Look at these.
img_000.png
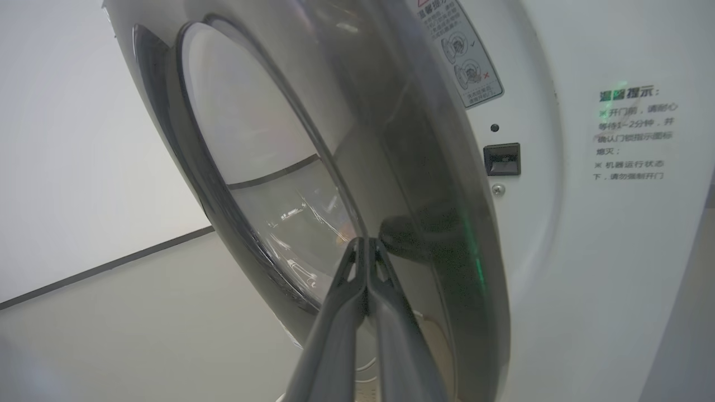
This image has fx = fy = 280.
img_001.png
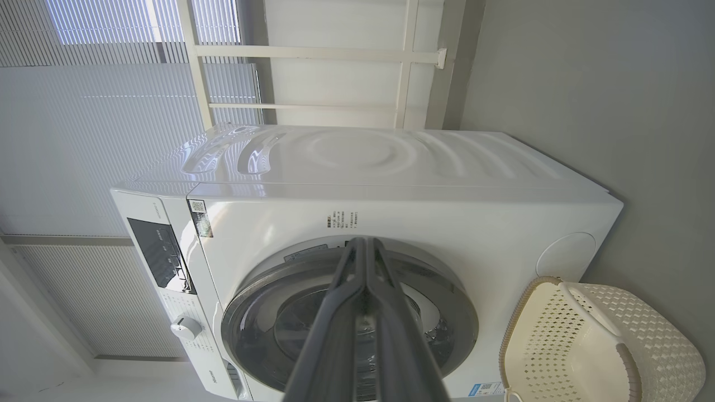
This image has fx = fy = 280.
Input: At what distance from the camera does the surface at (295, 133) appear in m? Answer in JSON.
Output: {"result_m": 0.623}
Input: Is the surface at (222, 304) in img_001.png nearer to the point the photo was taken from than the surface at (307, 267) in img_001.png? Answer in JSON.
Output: {"result": false}
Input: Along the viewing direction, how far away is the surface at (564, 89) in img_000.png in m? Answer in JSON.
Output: {"result_m": 0.112}
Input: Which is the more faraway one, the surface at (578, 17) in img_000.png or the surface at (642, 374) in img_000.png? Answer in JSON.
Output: {"result": "surface at (642, 374) in img_000.png"}
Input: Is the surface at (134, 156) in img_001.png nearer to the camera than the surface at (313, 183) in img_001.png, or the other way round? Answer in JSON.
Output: {"result": "surface at (313, 183) in img_001.png"}
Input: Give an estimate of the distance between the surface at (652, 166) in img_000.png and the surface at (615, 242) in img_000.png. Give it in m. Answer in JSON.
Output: {"result_m": 0.040}
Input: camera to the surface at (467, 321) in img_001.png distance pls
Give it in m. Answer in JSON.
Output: {"result_m": 0.425}
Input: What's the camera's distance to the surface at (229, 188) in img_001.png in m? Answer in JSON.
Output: {"result_m": 0.401}
